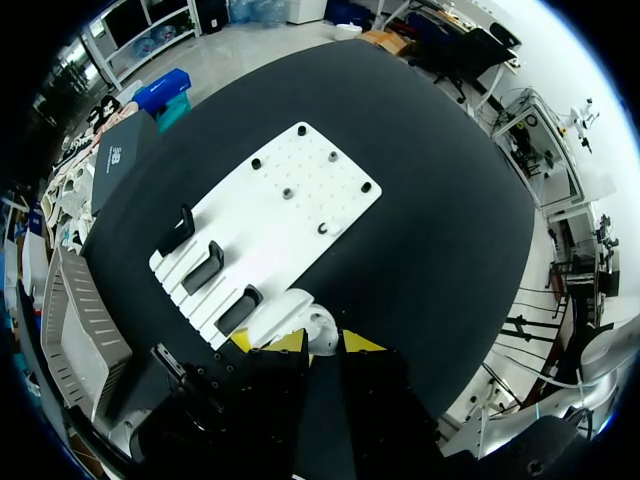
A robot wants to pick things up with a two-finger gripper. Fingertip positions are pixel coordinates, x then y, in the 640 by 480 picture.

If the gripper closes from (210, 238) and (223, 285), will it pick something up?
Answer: Yes

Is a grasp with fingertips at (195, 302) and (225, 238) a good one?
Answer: Yes

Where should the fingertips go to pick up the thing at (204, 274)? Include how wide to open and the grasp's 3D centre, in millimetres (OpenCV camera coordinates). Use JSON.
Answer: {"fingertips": [[198, 258], [221, 284]], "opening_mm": 43, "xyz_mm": [-133, 23, 219]}

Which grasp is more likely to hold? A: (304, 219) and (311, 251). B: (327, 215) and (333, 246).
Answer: B

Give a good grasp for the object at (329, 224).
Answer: [[313, 218], [342, 240]]

